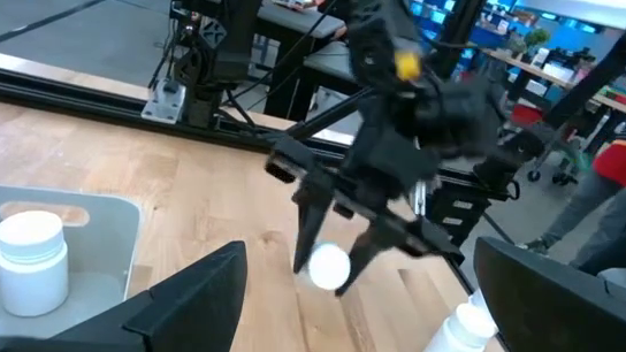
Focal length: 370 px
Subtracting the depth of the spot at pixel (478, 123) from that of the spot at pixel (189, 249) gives 86 mm.
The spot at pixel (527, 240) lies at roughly 2673 mm from the camera.
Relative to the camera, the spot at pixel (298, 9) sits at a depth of 1308 mm.
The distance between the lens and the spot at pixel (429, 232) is 333 mm.
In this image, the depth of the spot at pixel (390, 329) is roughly 374 mm.
